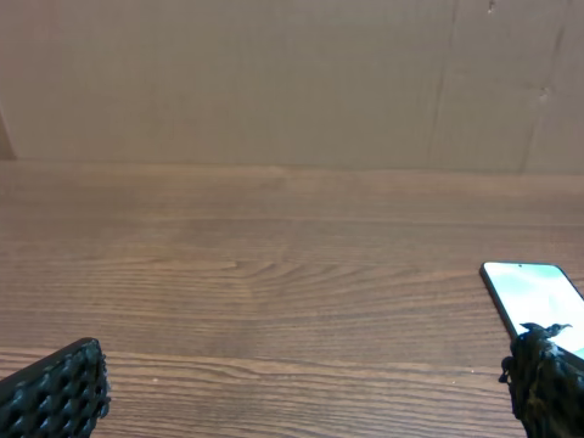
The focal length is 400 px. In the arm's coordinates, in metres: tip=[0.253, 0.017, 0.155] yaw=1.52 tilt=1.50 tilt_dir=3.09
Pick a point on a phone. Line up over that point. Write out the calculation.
Phone: pixel (534, 293)
Spot straight below the gripper: below the picture
Offset right in the picture ≈ 0.219 m
Offset up in the picture ≈ 0.207 m
Picture right, in the arm's axes = (cos(yaw), sin(yaw)) = (cos(1.52), sin(1.52)) = (0.051, 0.999)
Picture up, in the arm's axes = (-sin(yaw), cos(yaw)) = (-0.999, 0.051)
Move = offset right × picture right + offset up × picture up = 0.219 × (0.051, 0.999) + 0.207 × (-0.999, 0.051) = (-0.196, 0.229) m
Goal = tip + move = (0.253, 0.017) + (-0.196, 0.229) = (0.057, 0.246) m
Distance to move = √((-0.196)² + 0.229²) = 0.301 m
Already lined up (within 0.02 m)? 0.301 ≥ 0.02, so no
